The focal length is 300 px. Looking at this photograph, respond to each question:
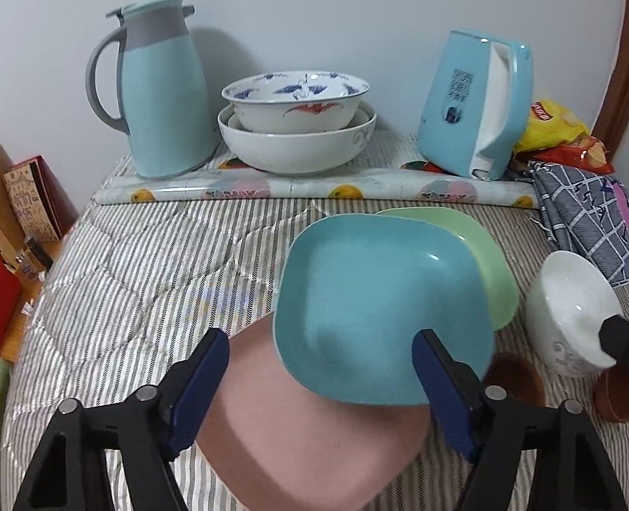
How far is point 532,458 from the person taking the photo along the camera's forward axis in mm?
148

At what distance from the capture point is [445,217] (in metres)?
0.287

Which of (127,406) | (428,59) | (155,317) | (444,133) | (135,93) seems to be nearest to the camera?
(127,406)

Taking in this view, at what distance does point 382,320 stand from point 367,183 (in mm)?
172

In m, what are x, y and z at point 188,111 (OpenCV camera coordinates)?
(-0.160, -0.181, 0.319)

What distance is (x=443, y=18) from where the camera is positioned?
0.315 m

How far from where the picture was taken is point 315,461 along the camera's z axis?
6.42 inches

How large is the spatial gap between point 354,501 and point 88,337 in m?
0.262

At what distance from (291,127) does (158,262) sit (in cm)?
19.5

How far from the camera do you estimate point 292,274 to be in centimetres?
20.8

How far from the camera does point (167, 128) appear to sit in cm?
31.5

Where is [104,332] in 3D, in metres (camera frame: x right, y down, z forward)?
(-0.196, 0.072, 0.221)

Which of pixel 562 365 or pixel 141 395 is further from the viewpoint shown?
pixel 562 365

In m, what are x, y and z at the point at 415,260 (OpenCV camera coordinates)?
(0.079, 0.004, 0.223)

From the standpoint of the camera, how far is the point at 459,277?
20.2 cm

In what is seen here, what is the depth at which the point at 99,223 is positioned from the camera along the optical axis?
311mm

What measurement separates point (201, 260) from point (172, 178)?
0.149 m

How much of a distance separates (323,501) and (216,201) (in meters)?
0.314

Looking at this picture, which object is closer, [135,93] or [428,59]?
[135,93]

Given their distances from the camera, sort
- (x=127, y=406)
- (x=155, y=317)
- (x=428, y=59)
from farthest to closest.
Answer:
(x=428, y=59) > (x=155, y=317) > (x=127, y=406)

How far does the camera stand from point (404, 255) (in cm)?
22.7

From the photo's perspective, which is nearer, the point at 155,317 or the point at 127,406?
the point at 127,406

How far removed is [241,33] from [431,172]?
342mm
